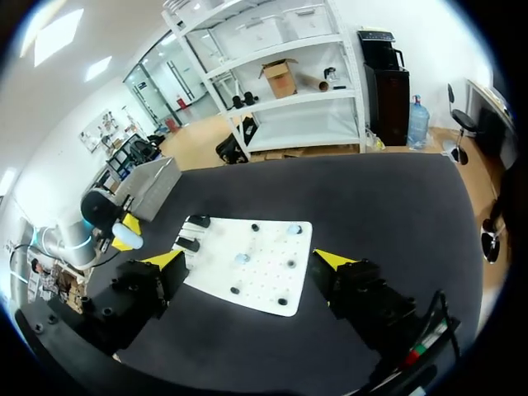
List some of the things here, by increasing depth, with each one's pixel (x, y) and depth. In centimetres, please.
1. light blue knob: [242, 258], 26.5 cm
2. light blue knob: [294, 229], 26.6 cm
3. white perforated board: [257, 265], 27.0 cm
4. black plastic clip: [194, 245], 31.3 cm
5. black plastic clip: [203, 221], 35.4 cm
6. cardboard box: [278, 73], 102.4 cm
7. cardboard tube: [319, 85], 103.6 cm
8. white metal shelf: [304, 95], 108.8 cm
9. white metal shelf: [314, 130], 147.7 cm
10. black office chair: [146, 152], 231.5 cm

